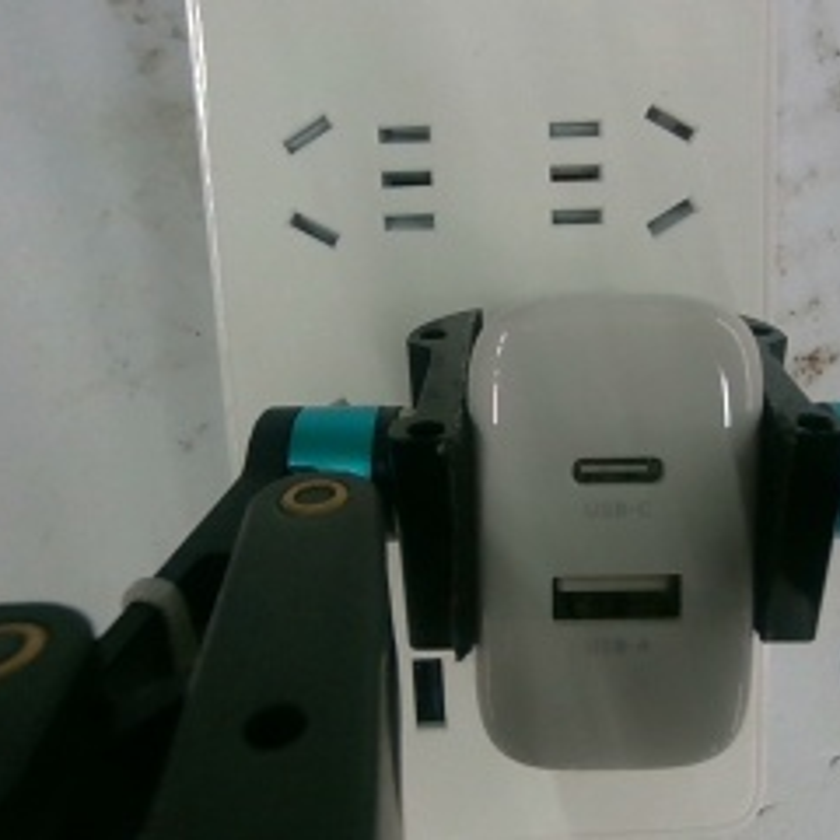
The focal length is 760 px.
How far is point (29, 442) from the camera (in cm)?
14.7
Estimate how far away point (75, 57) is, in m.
0.137
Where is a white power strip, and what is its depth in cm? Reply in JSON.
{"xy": [481, 152], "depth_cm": 11.3}
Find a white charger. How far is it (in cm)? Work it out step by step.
Position in the image: (617, 393)
Endpoints: (616, 295), (616, 768)
Apparent span = 768 - 295 = 473 px
True span ≈ 5.7 cm
Distance = focal length · true span / apparent span = 760 · 5.7 / 473 = 9.2 cm
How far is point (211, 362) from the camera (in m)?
0.146
